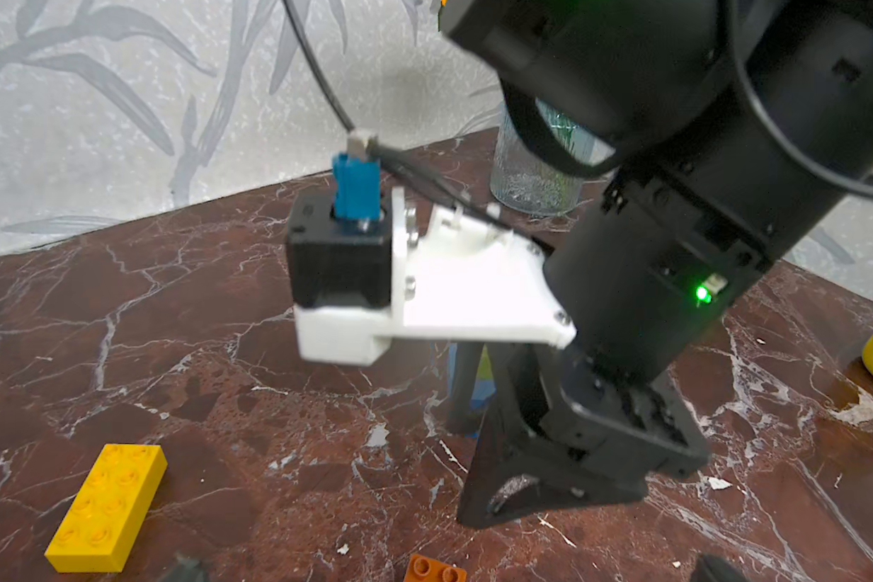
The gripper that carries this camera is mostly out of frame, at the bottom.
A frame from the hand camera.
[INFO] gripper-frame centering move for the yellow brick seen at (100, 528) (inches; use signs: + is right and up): [-7, -5]
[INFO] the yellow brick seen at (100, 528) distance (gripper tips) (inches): 10
